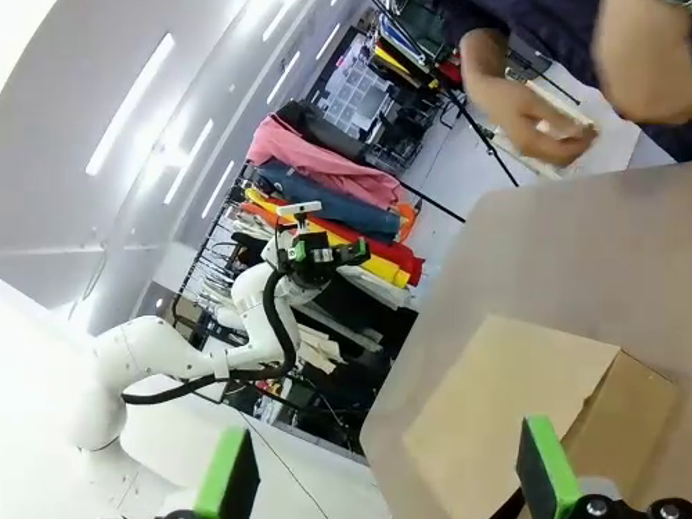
Operator: how far away is the point at x=424, y=516 from the camera in this shot
Tell me briefly.
Robot: Maybe 0.63 m.
Operator: Report the depth difference of the point at x=128, y=50 with respect to the point at x=328, y=483. Tell me briefly.
Robot: Roughly 0.79 m farther from the camera.
Operator: Say which is nearer to the lens: the point at x=301, y=518 or the point at x=395, y=442. Tell me briefly.
Robot: Should be the point at x=395, y=442.
Operator: Say the depth of the point at x=324, y=469. Tell me briefly.
Robot: Close to 1.97 m.
Operator: I want to know how far the point at x=324, y=469 is from the point at x=395, y=442. Tell me briefly.
Robot: About 1.26 m apart.
